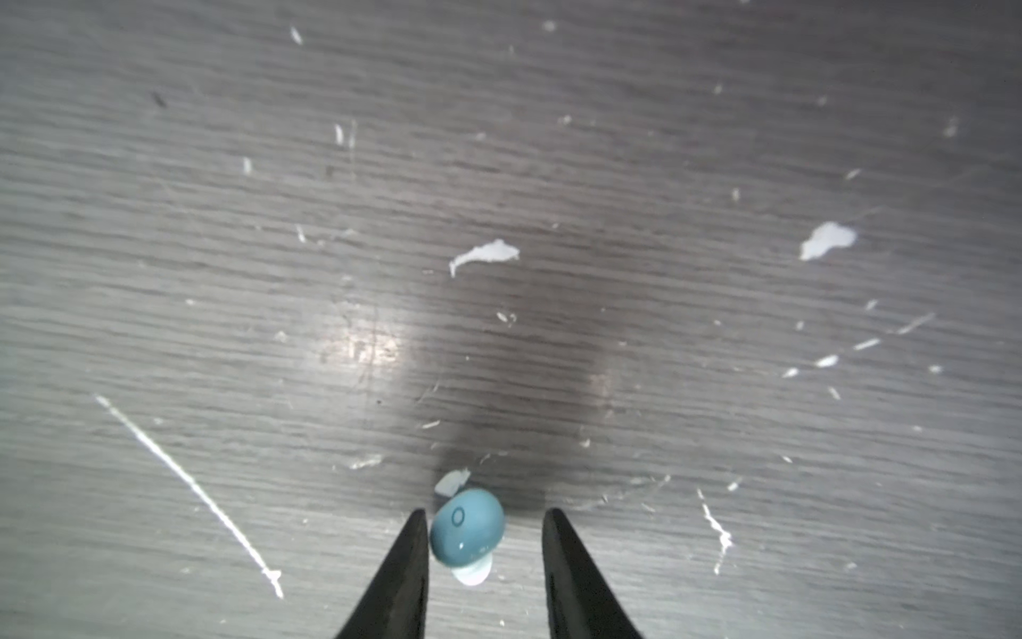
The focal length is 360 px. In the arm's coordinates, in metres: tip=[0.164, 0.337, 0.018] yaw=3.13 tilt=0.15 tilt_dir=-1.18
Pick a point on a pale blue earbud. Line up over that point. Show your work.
Pale blue earbud: at (466, 528)
Going straight down, the gripper lands at: (494, 526)
Offset right in the image ~ -0.007 m
Offset up in the image ~ 0.005 m
Image right, in the arm's axes = (cos(yaw), sin(yaw)) = (cos(3.13), sin(3.13)) = (-1.000, 0.012)
Image up, in the arm's axes = (-sin(yaw), cos(yaw)) = (-0.012, -1.000)
Move = offset right * image right + offset up * image up = -0.007 * (-1.000, 0.012) + 0.005 * (-0.012, -1.000) = (0.007, -0.005) m
New position = tip + move = (0.164, 0.337) + (0.007, -0.005) = (0.171, 0.332) m
Length of the move = sqrt(0.007**2 + (-0.005)**2) = 0.009 m
Lined up already (within 0.02 m)? 0.009 < 0.02, so yes
